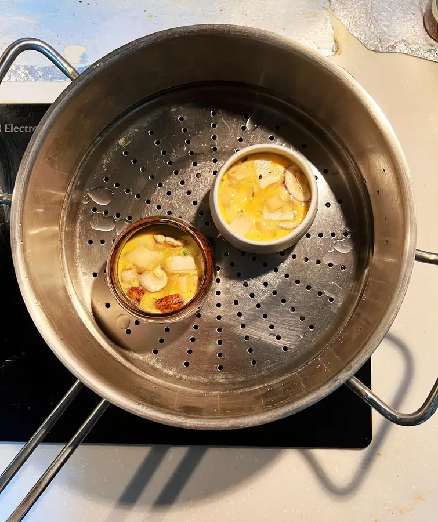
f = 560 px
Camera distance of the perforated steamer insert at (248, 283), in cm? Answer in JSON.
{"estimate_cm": 48.2}
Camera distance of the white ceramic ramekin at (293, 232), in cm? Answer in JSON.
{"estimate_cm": 43.7}
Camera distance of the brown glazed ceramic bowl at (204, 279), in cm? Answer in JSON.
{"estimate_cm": 44.7}
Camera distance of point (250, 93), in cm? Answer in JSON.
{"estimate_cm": 49.0}
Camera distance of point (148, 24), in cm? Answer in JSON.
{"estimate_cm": 55.5}
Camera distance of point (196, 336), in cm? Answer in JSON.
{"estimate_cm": 47.9}
